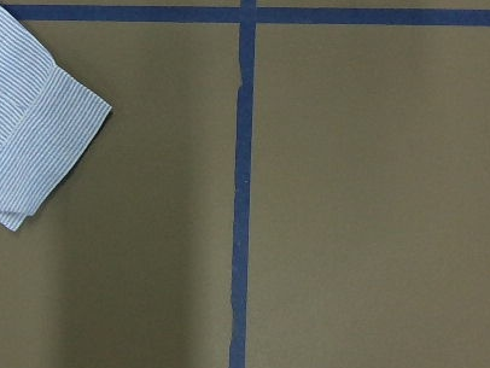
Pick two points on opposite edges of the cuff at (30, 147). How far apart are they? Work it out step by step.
True size: about 4.2 cm
Edge pixels: (11, 135), (67, 171)
Apparent size = sqrt((67 - 11)^2 + (171 - 135)^2) = 67 px
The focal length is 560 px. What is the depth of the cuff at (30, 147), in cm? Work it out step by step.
Depth = focal length * true size / apparent size = 560 * 4.2 / 67 = 35.1 cm
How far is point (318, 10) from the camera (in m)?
0.343
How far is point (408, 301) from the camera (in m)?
0.338
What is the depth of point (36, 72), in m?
0.356
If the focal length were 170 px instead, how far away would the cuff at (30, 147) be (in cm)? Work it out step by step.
Depth = focal length * true size / apparent size = 170 * 4.2 / 67 = 10.7 cm
